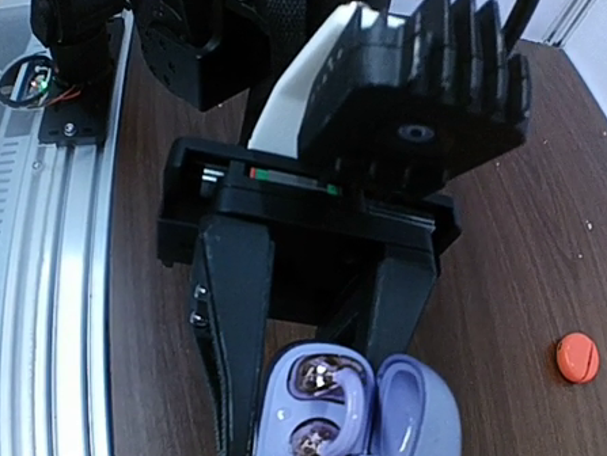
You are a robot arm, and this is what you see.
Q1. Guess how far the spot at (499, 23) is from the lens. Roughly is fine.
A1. 7 cm

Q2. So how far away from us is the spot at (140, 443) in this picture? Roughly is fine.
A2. 29 cm

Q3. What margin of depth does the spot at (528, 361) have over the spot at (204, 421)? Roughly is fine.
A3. 7 cm

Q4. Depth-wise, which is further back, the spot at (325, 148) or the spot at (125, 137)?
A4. the spot at (125, 137)

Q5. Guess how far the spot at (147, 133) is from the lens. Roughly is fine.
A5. 43 cm

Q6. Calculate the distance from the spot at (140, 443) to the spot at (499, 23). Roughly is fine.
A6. 33 cm

